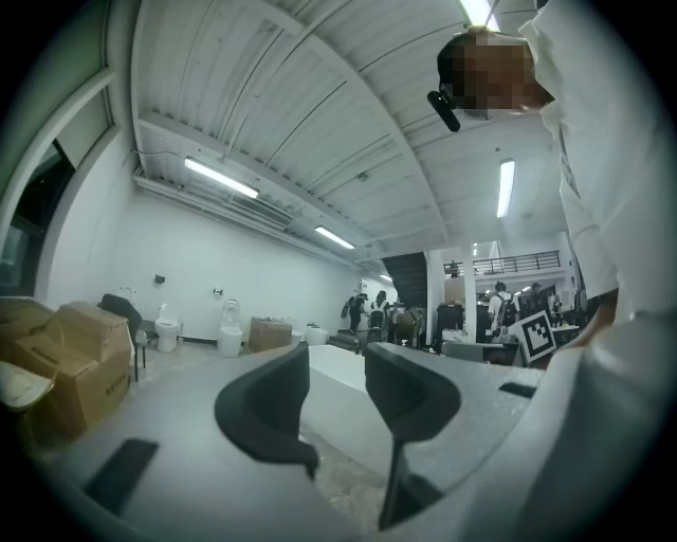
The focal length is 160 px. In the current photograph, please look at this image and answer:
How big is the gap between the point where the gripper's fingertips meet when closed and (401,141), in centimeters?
190.8

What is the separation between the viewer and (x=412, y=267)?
4424 mm

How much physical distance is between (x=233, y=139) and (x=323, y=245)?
347.4 centimetres

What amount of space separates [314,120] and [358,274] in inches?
203.60

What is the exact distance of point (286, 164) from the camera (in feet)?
6.541

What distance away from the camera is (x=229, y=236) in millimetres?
2963

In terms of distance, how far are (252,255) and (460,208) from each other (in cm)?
428.0

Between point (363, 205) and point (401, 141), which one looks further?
point (363, 205)

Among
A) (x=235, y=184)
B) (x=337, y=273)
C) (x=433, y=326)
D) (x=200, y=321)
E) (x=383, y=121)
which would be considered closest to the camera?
(x=383, y=121)

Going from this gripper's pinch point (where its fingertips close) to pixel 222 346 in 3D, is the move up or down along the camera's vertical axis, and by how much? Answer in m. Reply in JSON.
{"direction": "down", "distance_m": 1.314}

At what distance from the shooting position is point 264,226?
3.125 m

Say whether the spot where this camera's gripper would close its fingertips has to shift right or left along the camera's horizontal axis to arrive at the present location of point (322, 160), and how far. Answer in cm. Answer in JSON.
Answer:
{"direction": "left", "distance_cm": 21.2}

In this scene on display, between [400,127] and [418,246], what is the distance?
300.5 cm

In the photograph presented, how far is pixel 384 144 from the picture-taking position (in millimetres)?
1566

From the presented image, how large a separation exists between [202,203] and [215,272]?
52.45 inches

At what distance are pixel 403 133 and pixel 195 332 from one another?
4361 millimetres

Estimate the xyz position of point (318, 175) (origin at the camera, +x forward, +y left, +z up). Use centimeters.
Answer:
(217.4, 27.3, 135.1)

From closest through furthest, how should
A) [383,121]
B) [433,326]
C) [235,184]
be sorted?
[383,121]
[235,184]
[433,326]

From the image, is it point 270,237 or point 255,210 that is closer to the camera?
point 255,210

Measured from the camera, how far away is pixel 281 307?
12.114 feet

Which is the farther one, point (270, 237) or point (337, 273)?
point (337, 273)

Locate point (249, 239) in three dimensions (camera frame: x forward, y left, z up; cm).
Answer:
(328.7, 197.8, 58.8)

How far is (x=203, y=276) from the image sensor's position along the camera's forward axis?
252.7 centimetres

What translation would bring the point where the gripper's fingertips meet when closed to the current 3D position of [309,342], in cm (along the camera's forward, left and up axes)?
(360.8, 70.4, -186.0)

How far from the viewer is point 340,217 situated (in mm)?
3071

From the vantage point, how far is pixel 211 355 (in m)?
2.026

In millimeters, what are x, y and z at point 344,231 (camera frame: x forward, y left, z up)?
(3734, -166, 827)
